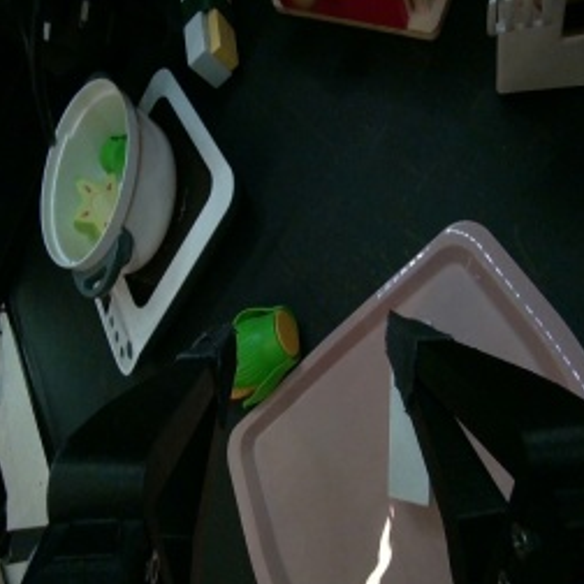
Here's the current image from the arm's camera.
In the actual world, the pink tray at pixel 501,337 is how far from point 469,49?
13 cm
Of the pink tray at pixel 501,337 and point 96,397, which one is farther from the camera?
point 96,397
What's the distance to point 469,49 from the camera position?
22 cm
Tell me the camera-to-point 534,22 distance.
15 cm
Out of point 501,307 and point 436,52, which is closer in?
point 501,307
